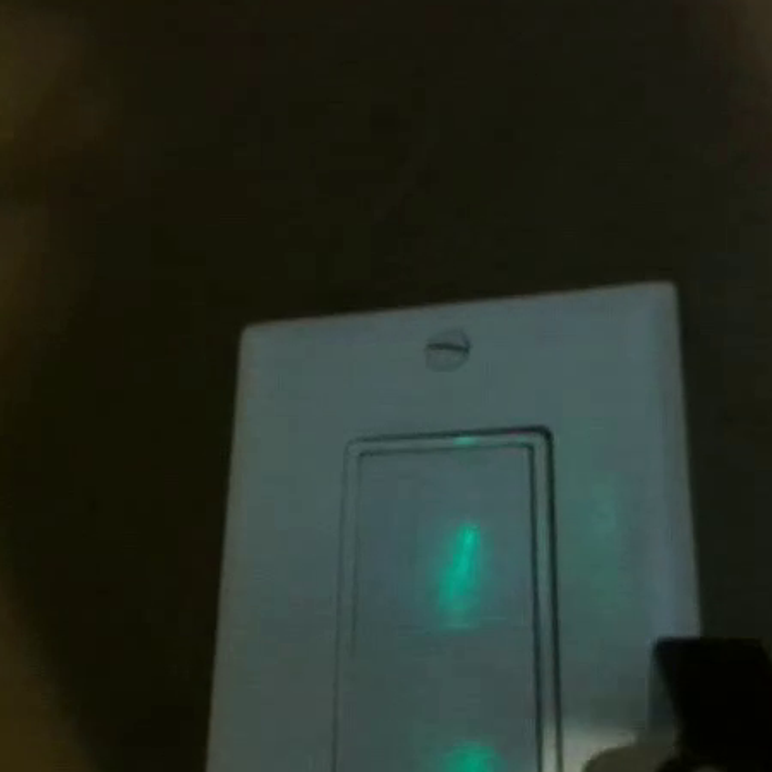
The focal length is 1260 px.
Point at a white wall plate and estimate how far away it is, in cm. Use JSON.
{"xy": [460, 510], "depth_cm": 19.4}
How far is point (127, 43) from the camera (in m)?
0.25
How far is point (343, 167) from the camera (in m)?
0.23
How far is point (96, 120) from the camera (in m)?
0.24
